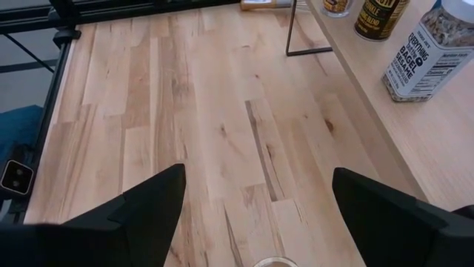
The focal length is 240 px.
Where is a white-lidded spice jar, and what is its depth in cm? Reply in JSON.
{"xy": [437, 51], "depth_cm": 20.6}
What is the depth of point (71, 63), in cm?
52.7
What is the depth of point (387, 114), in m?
0.26
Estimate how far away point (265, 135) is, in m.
0.42
